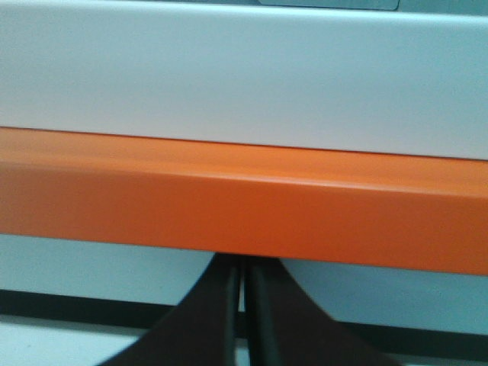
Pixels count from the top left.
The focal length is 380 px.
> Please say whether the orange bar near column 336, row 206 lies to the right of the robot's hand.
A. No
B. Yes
B
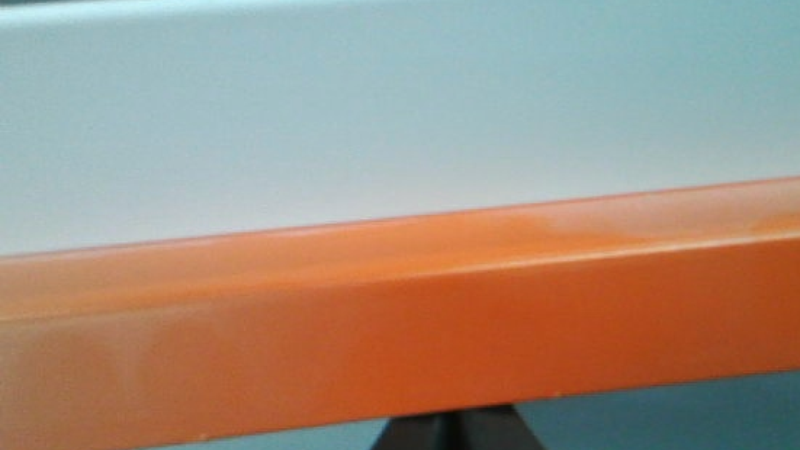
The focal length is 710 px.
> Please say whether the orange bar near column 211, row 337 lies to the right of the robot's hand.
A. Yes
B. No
B
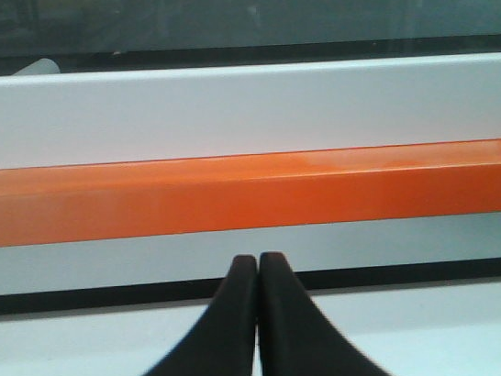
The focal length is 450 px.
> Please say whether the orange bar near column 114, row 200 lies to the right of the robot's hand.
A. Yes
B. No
B
